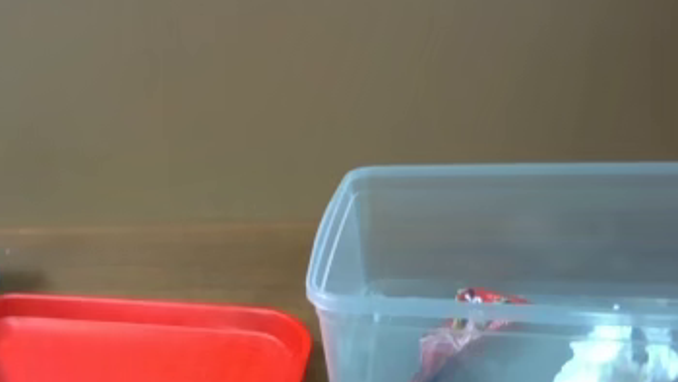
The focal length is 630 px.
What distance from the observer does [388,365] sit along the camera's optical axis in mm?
308

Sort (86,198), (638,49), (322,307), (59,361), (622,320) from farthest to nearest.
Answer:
(86,198) → (638,49) → (59,361) → (322,307) → (622,320)

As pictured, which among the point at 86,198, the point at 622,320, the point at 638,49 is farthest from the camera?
the point at 86,198

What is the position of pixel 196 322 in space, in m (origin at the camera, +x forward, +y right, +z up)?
(0.452, -0.106, -0.098)

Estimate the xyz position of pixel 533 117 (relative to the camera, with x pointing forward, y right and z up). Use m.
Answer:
(0.587, 0.169, 0.064)

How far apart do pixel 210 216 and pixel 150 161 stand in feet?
0.271

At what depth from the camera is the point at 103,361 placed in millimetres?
417

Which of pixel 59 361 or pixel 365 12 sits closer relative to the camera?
pixel 59 361

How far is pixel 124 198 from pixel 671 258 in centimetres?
48.9

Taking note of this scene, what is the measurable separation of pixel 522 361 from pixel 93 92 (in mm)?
480

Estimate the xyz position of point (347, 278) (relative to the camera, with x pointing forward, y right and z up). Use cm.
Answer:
(39.2, 0.4, -5.5)

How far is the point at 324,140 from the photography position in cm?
60.7

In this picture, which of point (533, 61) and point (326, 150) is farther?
point (326, 150)

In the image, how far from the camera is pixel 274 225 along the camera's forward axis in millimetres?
618

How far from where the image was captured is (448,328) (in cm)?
28.7

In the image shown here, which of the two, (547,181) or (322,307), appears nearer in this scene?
(322,307)

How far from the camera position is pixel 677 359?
0.925 ft

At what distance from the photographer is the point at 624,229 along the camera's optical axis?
17.06 inches

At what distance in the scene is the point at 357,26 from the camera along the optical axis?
0.567 meters

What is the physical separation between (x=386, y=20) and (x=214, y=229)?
254mm

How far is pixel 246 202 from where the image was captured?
0.636 meters

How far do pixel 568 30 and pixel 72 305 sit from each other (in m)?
0.464

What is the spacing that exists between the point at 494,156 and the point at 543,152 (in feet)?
0.137
